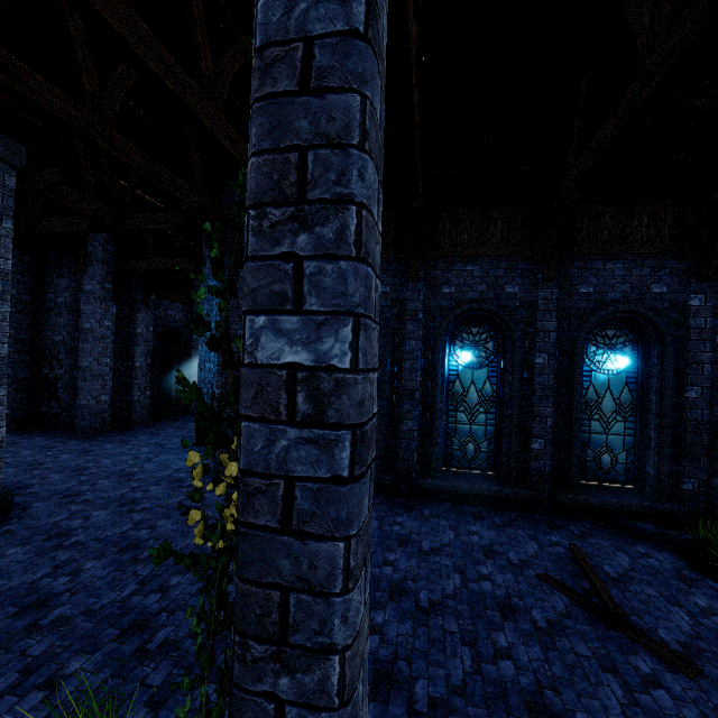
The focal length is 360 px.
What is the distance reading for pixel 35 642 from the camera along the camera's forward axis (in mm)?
4039

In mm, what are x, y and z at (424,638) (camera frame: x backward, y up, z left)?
(-4320, -3368, -790)

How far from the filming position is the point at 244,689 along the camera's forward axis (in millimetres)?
1315

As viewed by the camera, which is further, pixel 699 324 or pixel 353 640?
pixel 699 324

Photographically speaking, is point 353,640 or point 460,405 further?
point 460,405

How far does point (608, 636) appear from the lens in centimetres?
448

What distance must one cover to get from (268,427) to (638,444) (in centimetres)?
974

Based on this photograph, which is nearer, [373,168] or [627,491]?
[373,168]

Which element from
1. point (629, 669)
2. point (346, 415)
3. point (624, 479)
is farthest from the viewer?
point (624, 479)

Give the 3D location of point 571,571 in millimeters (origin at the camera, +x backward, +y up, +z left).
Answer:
(-5887, -3486, -3486)

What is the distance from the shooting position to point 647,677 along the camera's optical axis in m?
3.91

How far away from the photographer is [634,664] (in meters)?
4.07

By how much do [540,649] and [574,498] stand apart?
4295 mm

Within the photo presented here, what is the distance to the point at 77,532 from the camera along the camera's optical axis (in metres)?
6.51

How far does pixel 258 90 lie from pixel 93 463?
12390mm

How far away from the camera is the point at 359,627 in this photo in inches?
54.3

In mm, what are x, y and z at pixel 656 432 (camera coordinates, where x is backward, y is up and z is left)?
(-7703, -1577, -6391)

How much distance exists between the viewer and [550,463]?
8.10 metres

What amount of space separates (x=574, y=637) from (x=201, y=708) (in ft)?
16.5

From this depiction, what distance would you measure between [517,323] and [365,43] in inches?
313

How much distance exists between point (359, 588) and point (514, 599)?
5.05 metres

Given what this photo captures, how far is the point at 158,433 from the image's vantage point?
579 inches

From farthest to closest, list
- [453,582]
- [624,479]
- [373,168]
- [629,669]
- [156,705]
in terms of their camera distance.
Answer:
[624,479], [453,582], [629,669], [156,705], [373,168]
